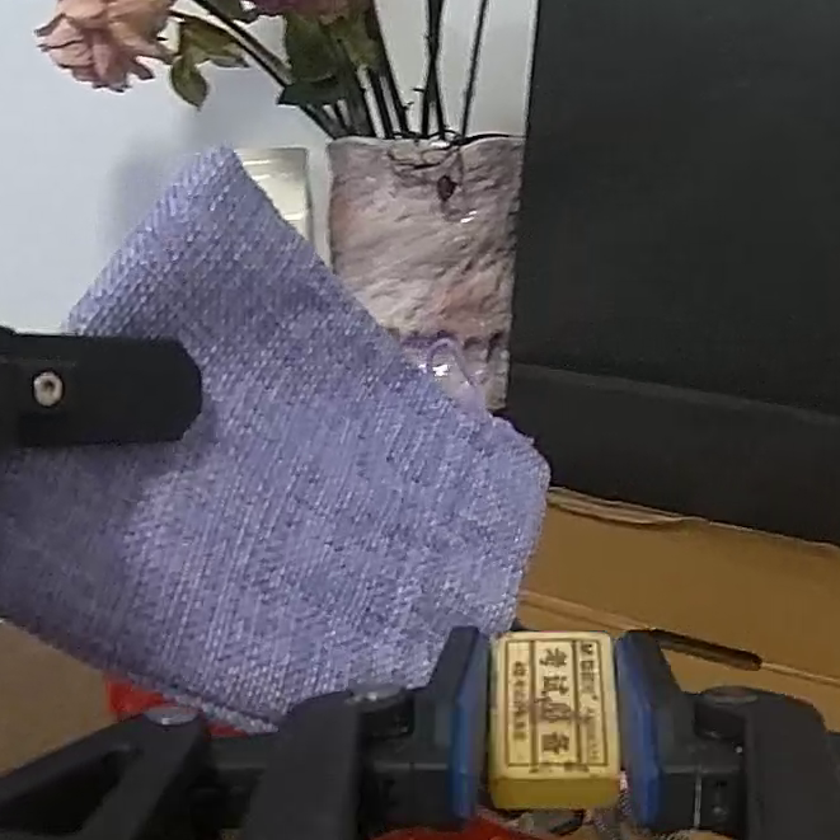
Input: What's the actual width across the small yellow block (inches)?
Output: Maybe 0.6 inches.
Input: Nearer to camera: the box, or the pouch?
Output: The pouch is nearer the lens.
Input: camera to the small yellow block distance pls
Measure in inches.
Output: Its depth is about 4.1 inches.
